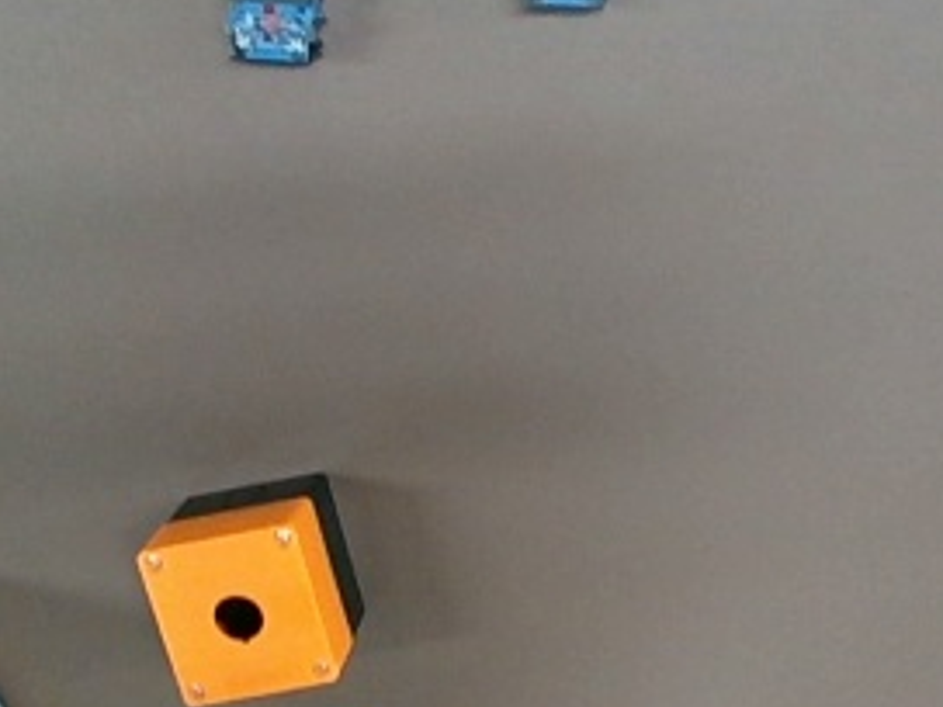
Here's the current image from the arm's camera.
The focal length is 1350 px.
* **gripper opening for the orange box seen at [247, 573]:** 4 in.
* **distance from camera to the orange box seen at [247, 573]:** 23 in.
